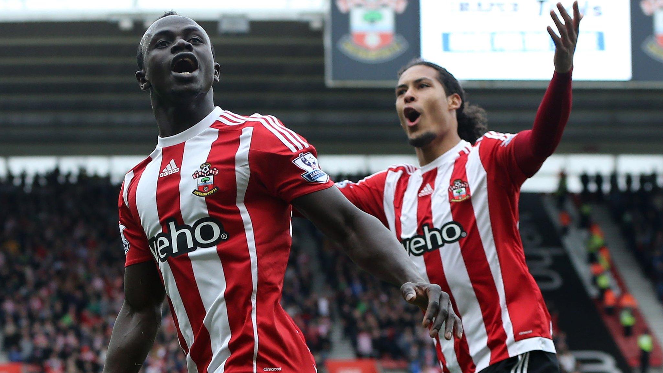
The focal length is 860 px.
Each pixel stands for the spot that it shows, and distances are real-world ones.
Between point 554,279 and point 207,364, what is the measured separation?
71.7ft

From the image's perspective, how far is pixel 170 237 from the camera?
9.80 feet

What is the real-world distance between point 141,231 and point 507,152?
5.80ft

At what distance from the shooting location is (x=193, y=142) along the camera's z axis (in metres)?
3.09

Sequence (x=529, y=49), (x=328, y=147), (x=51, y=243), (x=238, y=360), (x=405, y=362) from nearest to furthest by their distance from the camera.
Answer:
(x=238, y=360)
(x=529, y=49)
(x=405, y=362)
(x=51, y=243)
(x=328, y=147)

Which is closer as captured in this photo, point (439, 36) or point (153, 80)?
point (153, 80)

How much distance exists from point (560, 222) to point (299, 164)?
78.9ft

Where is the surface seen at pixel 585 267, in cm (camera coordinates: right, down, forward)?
(707, 224, 2389)

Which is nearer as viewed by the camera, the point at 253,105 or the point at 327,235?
the point at 327,235

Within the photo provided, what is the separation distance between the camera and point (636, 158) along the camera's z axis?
27.2m

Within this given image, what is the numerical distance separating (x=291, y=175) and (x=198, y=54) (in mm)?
578

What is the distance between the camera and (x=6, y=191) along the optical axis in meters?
23.4

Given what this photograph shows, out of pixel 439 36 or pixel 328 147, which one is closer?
pixel 439 36

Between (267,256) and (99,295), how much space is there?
54.6ft

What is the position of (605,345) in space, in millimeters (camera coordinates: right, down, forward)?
(6606, 3832, 20765)

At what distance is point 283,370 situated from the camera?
281 cm

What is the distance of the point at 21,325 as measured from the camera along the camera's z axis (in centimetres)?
1733

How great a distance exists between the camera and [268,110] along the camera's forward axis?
76.4ft

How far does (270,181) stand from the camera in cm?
291

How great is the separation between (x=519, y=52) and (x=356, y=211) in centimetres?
1018

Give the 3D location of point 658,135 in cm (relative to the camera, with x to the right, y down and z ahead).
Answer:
(957, -148, 2515)

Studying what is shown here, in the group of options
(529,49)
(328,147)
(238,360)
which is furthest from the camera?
(328,147)

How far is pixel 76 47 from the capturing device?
19.8 meters
